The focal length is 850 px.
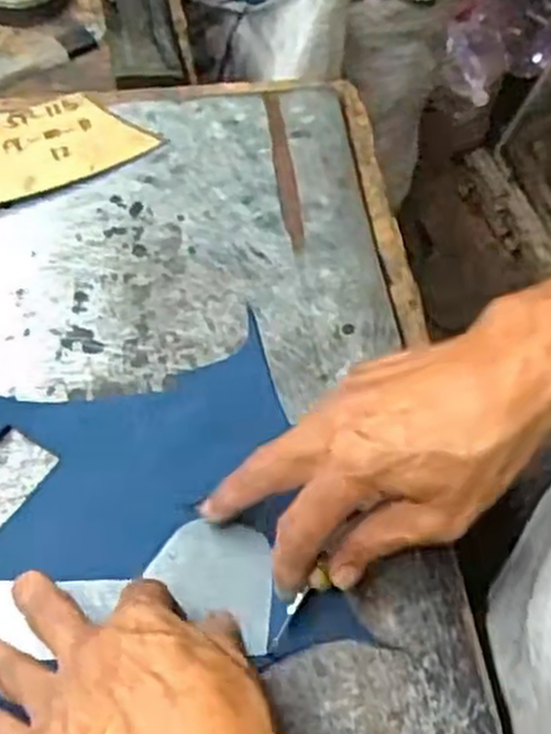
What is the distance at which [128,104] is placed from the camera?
583 millimetres

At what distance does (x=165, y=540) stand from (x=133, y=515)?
0.021 metres

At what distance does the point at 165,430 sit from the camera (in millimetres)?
460

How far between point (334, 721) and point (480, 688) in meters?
0.068

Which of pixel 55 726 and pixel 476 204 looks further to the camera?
pixel 476 204

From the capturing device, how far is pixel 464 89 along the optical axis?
5.725 ft

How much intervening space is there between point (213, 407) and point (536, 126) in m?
1.569

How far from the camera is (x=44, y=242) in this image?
517 millimetres

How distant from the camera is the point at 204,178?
1.818 ft

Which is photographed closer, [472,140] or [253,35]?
[253,35]

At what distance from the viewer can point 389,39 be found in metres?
1.211

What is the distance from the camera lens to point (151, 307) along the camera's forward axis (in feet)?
1.640

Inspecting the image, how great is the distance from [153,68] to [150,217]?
0.166 metres

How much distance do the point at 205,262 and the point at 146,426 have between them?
0.383ft

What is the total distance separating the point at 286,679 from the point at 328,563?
5.8 centimetres

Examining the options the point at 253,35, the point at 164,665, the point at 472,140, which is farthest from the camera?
the point at 472,140

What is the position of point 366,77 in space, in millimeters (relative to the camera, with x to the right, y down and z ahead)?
(137, -435, 1264)

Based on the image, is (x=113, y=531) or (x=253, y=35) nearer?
(x=113, y=531)

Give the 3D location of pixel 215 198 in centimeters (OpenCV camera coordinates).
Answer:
(-3.9, -10.9, 54.5)

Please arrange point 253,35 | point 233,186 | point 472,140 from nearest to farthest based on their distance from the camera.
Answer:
point 233,186 < point 253,35 < point 472,140

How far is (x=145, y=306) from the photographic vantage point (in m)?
0.500

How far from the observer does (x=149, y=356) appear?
0.482m

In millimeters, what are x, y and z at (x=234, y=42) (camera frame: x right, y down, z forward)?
(-50, -400, 1025)
